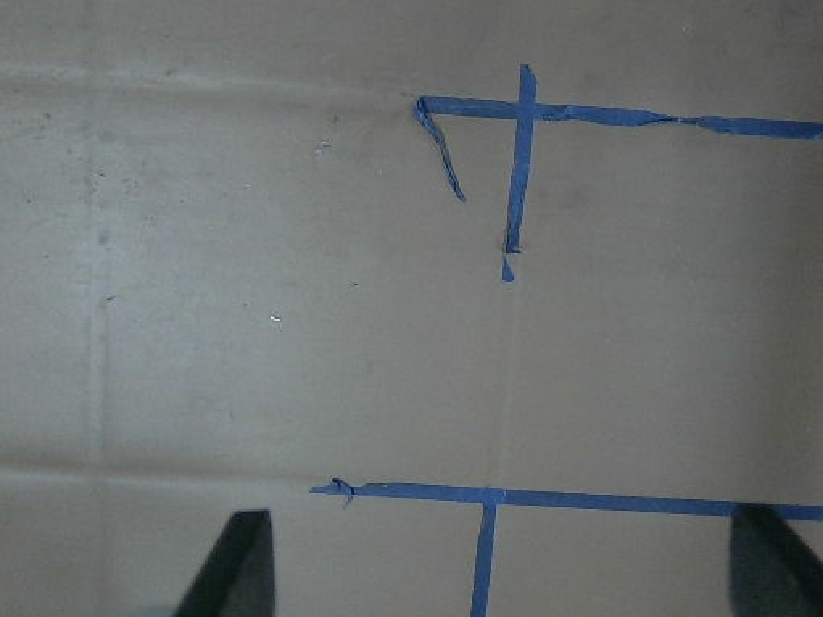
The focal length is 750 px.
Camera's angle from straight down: 13°
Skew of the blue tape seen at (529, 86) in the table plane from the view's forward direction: 1°
